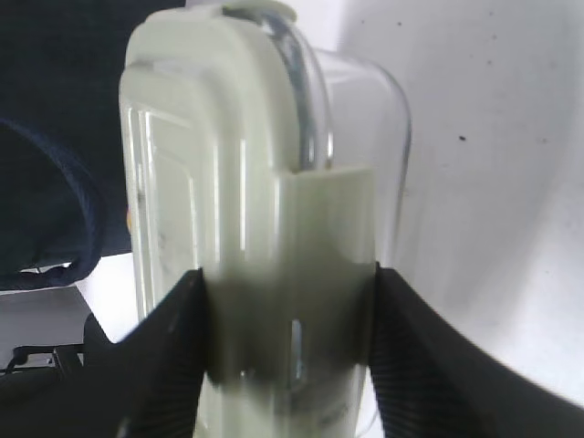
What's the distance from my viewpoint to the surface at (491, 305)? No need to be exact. The surface at (491, 305) sits 16 centimeters from the camera.
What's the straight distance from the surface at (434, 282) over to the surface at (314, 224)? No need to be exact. The segment joining the surface at (434, 282) and the surface at (314, 224) has a length of 11 centimeters.
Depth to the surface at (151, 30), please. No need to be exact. The camera is separated from the surface at (151, 30) by 12 centimeters.
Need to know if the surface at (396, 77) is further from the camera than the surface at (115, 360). yes
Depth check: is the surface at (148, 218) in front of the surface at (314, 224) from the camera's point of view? no
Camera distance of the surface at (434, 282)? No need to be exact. As far as I can tell, the surface at (434, 282) is 18 centimeters from the camera.
